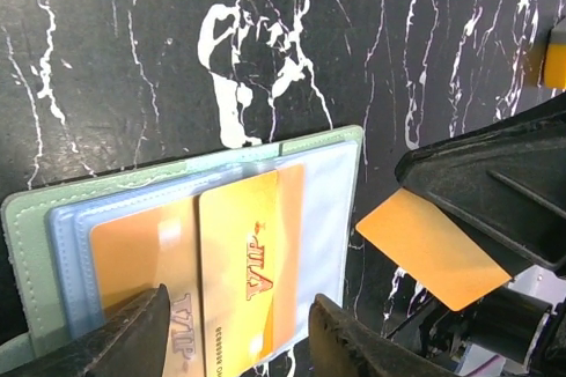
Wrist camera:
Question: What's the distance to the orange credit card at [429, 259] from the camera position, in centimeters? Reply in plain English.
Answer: From the viewpoint of this photo, the orange credit card at [429, 259] is 23.1 centimeters away.

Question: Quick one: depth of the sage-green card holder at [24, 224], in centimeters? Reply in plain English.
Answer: The range from the camera to the sage-green card holder at [24, 224] is 12.2 centimeters.

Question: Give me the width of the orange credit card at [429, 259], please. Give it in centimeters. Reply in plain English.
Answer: To grasp the orange credit card at [429, 259], the gripper must open about 3.5 centimeters.

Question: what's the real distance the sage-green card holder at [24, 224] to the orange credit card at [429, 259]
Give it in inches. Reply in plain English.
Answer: The straight-line distance between the sage-green card holder at [24, 224] and the orange credit card at [429, 259] is 7.5 inches.

